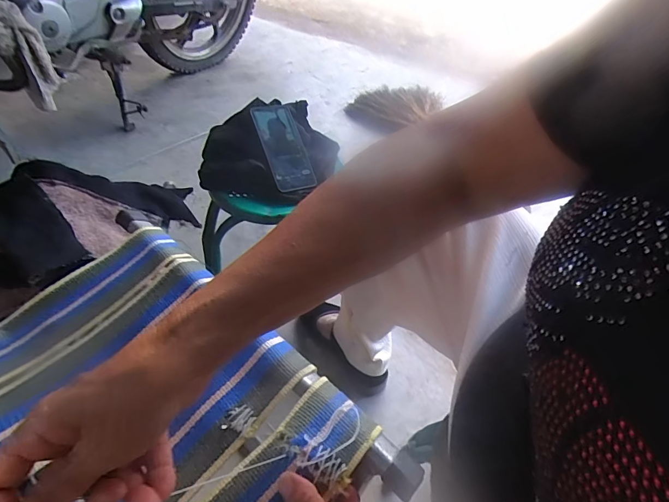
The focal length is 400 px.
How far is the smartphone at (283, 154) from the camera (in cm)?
73.4
